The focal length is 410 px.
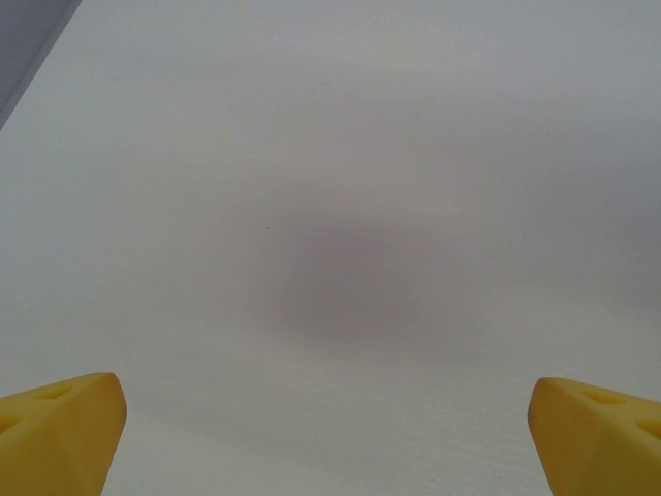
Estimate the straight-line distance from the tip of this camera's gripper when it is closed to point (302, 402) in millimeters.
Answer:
135

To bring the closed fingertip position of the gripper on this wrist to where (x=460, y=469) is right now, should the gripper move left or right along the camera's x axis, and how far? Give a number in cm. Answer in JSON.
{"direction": "right", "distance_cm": 6.4}

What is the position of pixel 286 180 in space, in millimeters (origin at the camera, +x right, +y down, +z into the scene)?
(-26, -44, 263)

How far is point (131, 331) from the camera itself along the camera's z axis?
0.24 m

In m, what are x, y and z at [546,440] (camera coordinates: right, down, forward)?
(0.048, 0.042, 0.088)

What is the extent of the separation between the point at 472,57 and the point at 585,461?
0.902 feet

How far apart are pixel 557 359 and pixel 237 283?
18.3 cm

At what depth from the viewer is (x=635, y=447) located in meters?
0.07

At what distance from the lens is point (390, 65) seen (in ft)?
0.94

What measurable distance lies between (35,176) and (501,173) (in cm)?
31.6

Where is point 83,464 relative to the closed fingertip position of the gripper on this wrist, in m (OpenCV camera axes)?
(-0.051, 0.008, -0.013)

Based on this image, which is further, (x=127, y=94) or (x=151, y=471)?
(x=127, y=94)

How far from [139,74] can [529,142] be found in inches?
11.11

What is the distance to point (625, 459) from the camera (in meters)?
0.07

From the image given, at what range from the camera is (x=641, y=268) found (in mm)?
225

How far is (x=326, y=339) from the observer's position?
0.23 m

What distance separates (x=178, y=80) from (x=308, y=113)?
10.5 cm

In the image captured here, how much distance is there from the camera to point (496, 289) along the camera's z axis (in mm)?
229

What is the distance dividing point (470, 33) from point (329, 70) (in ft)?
0.34

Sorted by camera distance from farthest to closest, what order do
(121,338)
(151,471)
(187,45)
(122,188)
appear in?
(187,45) > (122,188) > (121,338) > (151,471)

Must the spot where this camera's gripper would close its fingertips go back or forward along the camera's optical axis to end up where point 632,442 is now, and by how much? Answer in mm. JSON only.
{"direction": "back", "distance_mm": 28}

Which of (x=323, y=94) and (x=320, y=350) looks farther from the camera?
(x=323, y=94)

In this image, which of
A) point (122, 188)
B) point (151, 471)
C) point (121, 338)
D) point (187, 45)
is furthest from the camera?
point (187, 45)

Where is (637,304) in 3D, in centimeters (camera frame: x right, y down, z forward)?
(17.0, 3.1, 21.9)

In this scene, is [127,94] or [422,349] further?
[127,94]

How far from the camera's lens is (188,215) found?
0.858 ft

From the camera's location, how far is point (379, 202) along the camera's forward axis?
253 mm
